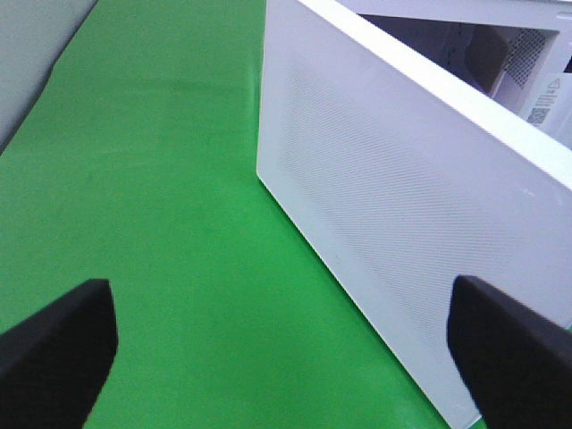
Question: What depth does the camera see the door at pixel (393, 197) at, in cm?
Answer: Approximately 31.6cm

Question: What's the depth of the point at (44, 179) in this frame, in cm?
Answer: Approximately 53.5cm

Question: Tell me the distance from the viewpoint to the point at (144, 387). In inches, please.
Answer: Approximately 14.3in

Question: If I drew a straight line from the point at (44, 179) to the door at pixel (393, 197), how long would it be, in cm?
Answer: Approximately 42.8cm

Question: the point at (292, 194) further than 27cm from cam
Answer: Yes

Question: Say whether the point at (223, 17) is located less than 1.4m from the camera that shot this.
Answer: Yes

